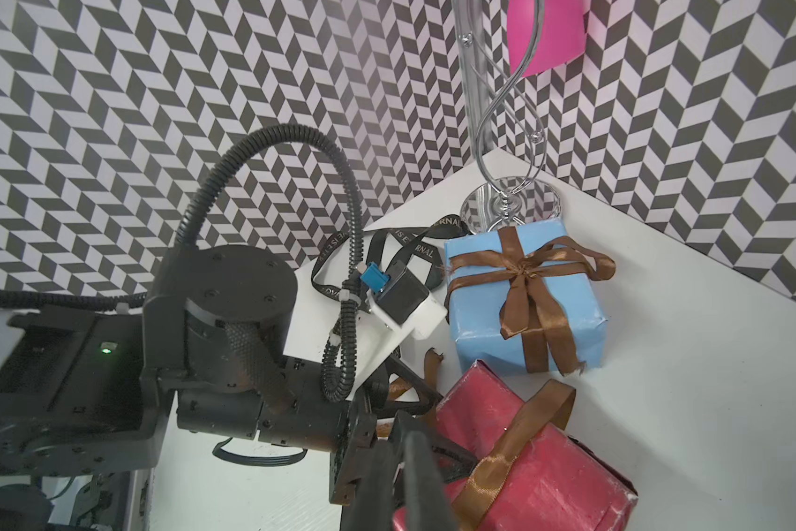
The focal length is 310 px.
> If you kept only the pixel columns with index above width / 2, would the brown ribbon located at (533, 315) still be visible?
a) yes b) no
a
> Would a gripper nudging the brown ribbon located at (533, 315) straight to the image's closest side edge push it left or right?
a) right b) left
a
